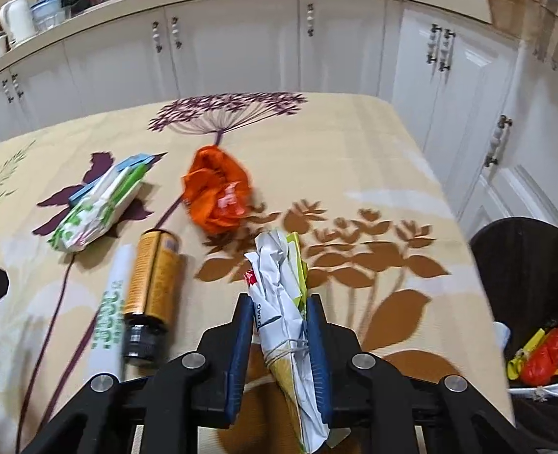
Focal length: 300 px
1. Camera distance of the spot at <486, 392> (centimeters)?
10.2 centimeters
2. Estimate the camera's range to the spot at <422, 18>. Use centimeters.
66.3 centimeters
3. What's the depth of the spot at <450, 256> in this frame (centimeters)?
15.8 centimeters
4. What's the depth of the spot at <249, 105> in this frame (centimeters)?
30.9 centimeters
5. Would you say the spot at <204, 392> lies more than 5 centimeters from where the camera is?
yes
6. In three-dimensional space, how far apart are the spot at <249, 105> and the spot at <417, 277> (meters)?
0.249 meters
